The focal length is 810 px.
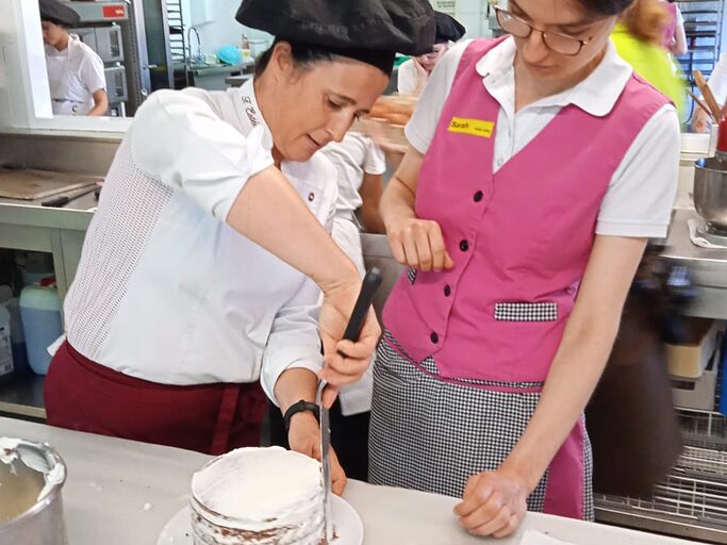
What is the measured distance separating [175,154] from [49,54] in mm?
3450

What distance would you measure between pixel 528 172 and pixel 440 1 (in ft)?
14.3

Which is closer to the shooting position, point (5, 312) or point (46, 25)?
point (5, 312)

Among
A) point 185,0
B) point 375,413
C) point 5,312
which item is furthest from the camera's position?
point 185,0

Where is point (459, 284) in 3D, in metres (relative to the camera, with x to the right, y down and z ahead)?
(0.14, 0.02, 1.22)

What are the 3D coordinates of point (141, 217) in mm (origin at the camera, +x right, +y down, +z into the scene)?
(-318, -78, 1159)

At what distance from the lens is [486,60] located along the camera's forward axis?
4.06 feet

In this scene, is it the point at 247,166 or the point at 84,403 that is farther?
the point at 84,403

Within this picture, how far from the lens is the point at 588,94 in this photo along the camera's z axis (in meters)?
1.11

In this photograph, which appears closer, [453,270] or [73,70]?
[453,270]

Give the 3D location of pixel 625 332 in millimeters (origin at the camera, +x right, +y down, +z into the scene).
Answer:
(567, 130, 1751)

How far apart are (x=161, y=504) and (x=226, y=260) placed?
346 mm

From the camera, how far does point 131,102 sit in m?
4.99

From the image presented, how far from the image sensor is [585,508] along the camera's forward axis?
1.34 metres

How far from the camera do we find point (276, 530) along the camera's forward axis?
0.78 meters

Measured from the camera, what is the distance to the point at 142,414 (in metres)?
1.24

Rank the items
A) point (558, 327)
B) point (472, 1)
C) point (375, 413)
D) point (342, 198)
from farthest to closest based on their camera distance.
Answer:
point (472, 1), point (342, 198), point (375, 413), point (558, 327)

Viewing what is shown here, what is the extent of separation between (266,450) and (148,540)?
19 centimetres

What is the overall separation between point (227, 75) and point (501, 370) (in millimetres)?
5513

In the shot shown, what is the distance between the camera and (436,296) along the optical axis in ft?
4.10

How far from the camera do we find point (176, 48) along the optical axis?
6.09 meters

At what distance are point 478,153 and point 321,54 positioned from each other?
0.27m

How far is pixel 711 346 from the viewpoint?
2132 mm
